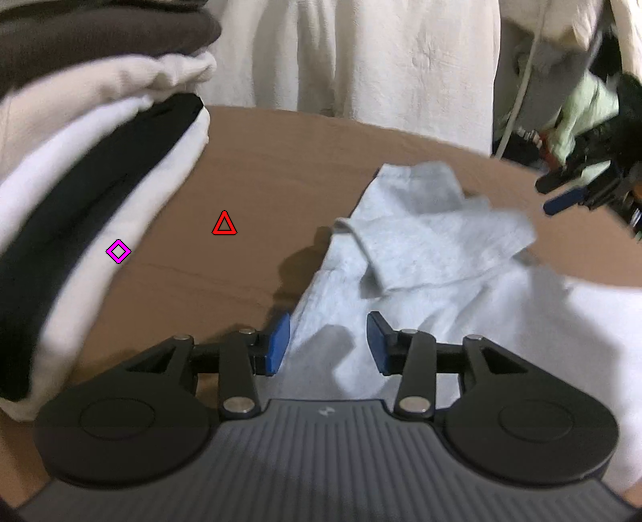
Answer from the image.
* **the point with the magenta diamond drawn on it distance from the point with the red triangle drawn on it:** 9.7 cm
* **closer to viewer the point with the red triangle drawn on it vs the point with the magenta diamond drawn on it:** the point with the magenta diamond drawn on it
